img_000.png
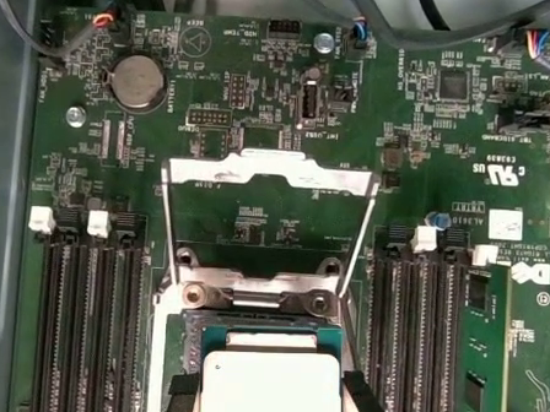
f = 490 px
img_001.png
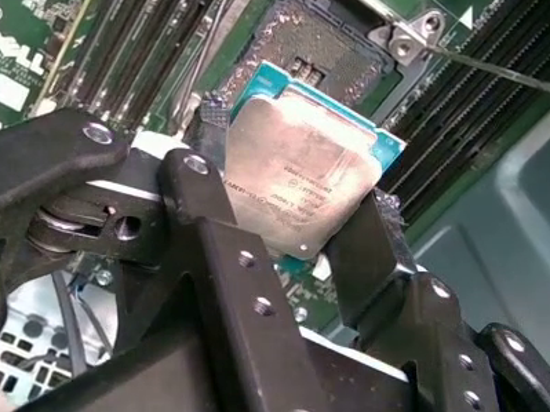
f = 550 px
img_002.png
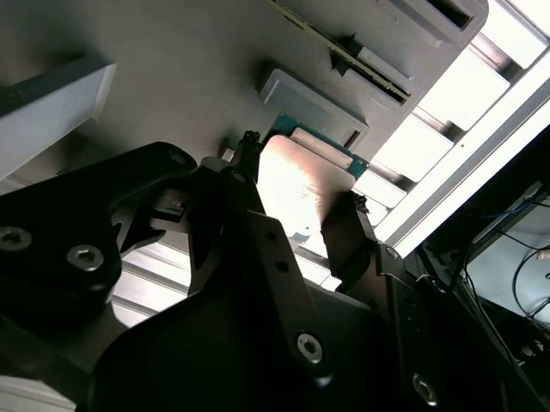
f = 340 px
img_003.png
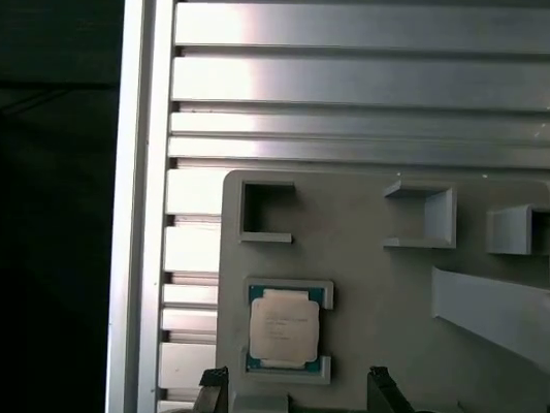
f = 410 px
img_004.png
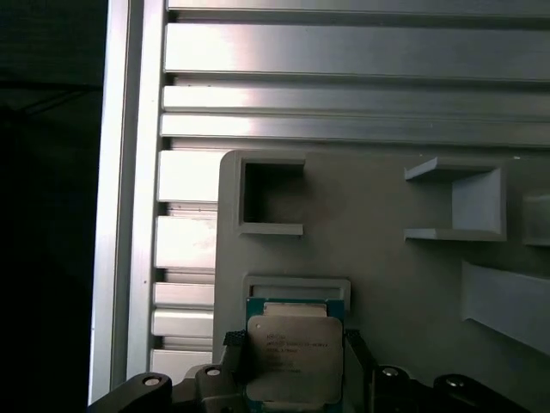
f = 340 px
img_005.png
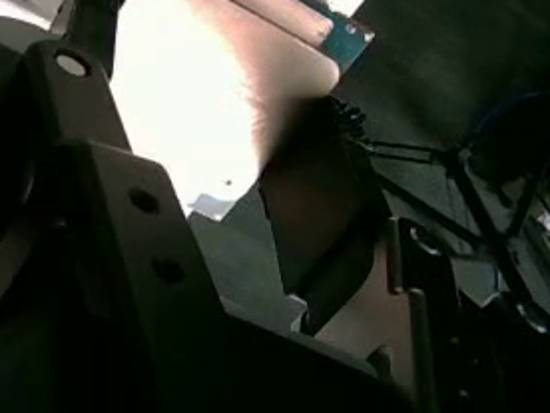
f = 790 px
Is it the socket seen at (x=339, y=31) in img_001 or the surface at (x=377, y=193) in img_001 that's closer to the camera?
the surface at (x=377, y=193) in img_001
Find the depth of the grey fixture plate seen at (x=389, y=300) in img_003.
0.267 meters
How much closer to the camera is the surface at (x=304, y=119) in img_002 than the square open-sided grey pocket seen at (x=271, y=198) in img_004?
0.028 meters
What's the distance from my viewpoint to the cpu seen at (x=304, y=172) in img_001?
0.144 meters
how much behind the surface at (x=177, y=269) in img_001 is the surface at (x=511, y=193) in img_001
0.136 meters
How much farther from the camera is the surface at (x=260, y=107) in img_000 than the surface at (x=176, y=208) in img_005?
0.101 meters
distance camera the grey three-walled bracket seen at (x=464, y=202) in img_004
0.183 meters
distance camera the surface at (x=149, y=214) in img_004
0.206 meters
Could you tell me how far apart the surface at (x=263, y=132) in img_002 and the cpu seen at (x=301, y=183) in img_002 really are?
0.056 meters
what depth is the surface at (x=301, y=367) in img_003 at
0.254 meters
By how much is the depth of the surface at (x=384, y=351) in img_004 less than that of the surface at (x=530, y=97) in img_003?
0.089 meters
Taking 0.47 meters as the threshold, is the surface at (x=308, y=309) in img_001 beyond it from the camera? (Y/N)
N
